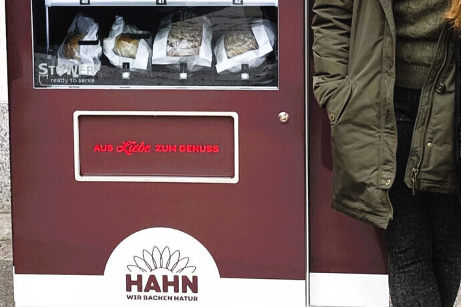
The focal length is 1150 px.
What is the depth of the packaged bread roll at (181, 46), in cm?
388.9
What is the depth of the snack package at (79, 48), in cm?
389.5
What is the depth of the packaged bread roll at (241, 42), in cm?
381.2
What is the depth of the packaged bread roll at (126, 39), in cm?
390.6
